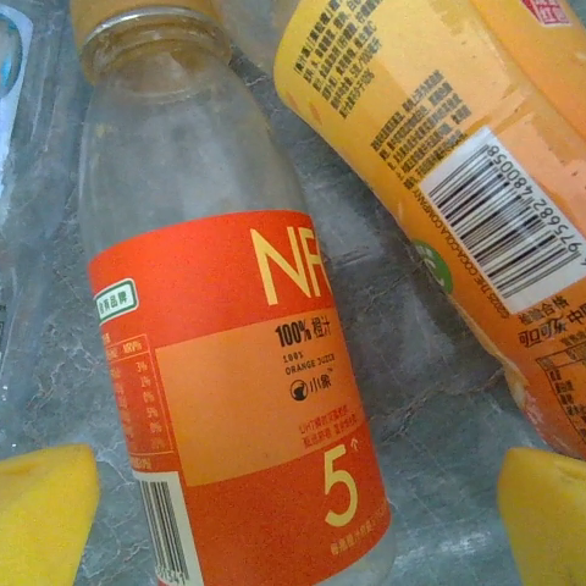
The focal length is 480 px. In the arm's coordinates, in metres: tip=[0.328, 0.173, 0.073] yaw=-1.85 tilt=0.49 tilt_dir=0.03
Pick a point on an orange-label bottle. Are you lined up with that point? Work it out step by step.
Orange-label bottle: pixel (231, 366)
Where the gripper would land: (298, 468)
Error right in the picture ≈ -0.013 m
Error up in the picture ≈ 0.020 m
Picture right, in the arm's axes = (cos(yaw), sin(yaw)) = (cos(-1.85), sin(-1.85)) = (-0.276, -0.961)
Picture up, in the arm's axes = (-sin(yaw), cos(yaw)) = (0.961, -0.276)
Move = error right × picture right + error up × picture up = -0.013 × (-0.276, -0.961) + 0.020 × (0.961, -0.276) = (0.023, 0.007) m
Goal = tip + move = (0.328, 0.173) + (0.023, 0.007) = (0.351, 0.180) m
Length of the move = √(0.023² + 0.007²) = 0.024 m
Lined up (within 0.02 m)? 0.024 ≥ 0.02, so no
